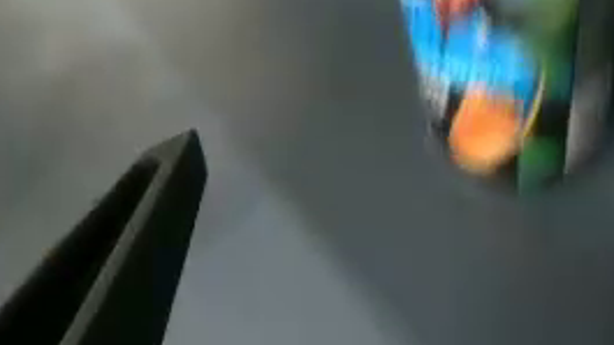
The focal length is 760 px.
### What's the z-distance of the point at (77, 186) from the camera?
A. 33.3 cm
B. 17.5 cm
A

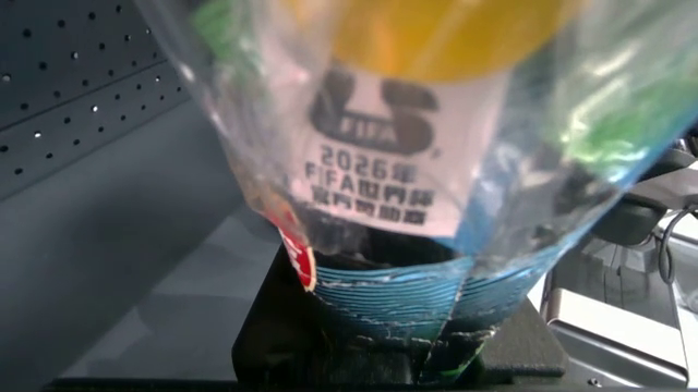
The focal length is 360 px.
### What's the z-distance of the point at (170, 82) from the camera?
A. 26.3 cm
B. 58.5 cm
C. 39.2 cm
C

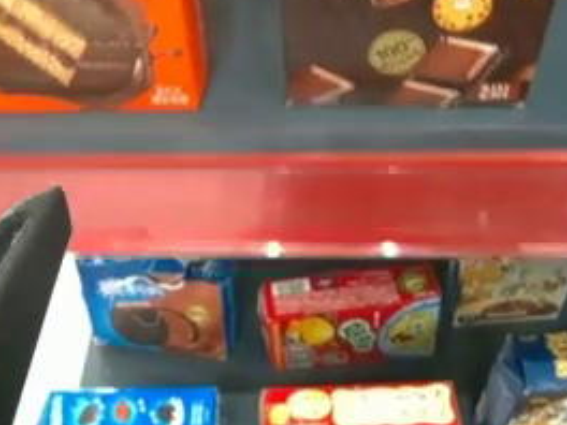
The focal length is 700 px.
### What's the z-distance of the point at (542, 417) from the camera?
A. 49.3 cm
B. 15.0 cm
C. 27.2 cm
A

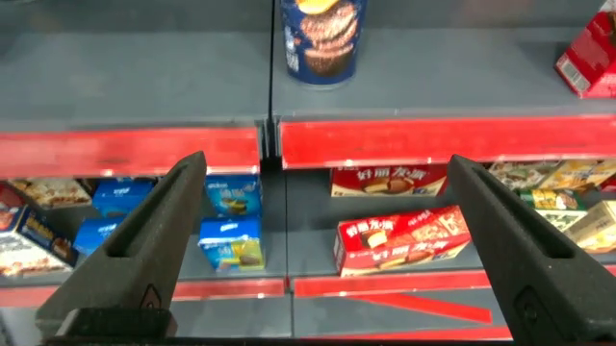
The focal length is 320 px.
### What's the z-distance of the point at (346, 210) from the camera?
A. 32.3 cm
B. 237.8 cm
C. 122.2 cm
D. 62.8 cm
D

